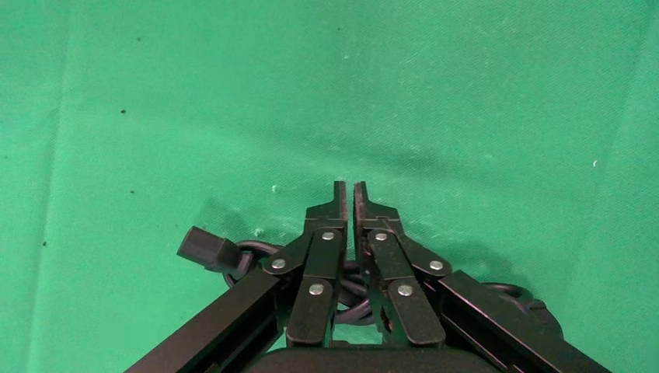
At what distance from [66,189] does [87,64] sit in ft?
0.275

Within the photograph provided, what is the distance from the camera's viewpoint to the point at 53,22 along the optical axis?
0.698 ft

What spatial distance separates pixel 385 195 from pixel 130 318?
19.0 centimetres

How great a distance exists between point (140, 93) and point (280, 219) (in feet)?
0.393

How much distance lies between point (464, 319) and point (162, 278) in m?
0.198

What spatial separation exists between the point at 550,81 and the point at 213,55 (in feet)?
0.662

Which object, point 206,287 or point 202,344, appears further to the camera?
point 206,287

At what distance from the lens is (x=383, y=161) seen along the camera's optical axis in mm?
206

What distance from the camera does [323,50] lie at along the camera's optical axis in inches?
7.99

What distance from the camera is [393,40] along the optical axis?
0.655ft

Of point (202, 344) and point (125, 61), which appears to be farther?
point (125, 61)

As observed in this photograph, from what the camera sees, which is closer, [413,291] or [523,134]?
[413,291]

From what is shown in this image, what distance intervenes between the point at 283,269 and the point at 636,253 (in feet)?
0.720

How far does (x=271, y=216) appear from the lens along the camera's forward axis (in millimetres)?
215

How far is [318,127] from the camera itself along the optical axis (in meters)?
0.207

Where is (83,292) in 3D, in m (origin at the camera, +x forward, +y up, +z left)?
(0.229, -0.070, 0.169)

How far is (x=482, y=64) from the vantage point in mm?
197

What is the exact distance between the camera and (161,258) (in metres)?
0.223

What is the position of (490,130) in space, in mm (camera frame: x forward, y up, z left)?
(200, 36, -95)

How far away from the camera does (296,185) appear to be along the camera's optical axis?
211mm

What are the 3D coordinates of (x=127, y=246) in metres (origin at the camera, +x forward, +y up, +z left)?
(0.224, -0.037, 0.136)
